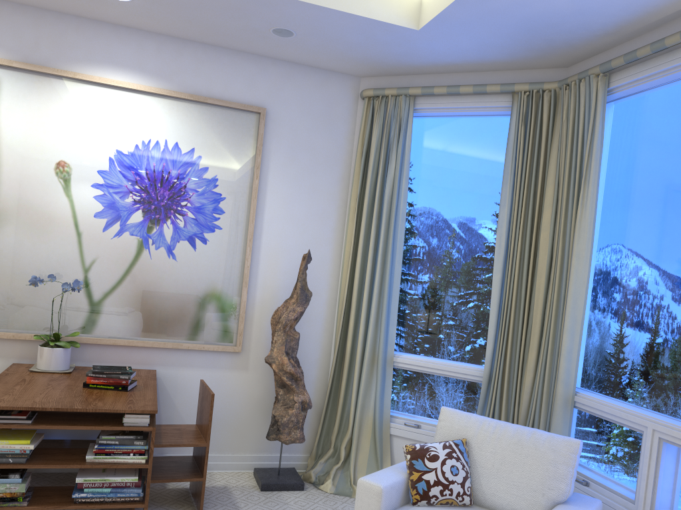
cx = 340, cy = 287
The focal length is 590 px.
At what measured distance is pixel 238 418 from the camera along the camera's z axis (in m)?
3.58

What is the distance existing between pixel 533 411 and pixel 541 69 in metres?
1.85

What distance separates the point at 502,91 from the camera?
10.6ft

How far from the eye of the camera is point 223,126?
344 centimetres

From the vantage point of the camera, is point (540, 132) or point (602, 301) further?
point (540, 132)

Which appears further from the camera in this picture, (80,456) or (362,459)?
(362,459)

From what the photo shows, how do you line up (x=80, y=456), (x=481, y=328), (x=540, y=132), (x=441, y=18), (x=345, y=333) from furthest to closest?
(x=345, y=333)
(x=481, y=328)
(x=540, y=132)
(x=441, y=18)
(x=80, y=456)

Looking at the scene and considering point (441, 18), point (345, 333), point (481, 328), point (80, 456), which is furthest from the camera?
point (345, 333)

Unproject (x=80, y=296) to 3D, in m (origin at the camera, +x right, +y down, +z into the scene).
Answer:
(-1.44, 0.05, 3.26)

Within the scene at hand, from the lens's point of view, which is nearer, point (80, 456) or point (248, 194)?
point (80, 456)

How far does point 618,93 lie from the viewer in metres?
2.84

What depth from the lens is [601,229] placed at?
115 inches

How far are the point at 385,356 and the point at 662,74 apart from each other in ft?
6.57

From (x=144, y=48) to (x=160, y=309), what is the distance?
1.47m

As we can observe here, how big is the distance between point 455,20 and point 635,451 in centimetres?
209

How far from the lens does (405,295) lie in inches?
142

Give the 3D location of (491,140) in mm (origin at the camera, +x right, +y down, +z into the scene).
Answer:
(874, -846, 3402)

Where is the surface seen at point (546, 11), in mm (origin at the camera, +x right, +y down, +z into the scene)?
(896, -1195, 2555)

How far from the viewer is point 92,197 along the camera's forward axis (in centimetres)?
325

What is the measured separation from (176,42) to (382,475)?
2.59 m

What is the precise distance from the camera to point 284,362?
131 inches

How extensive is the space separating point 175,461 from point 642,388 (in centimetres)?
231

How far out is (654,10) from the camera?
2.44 meters
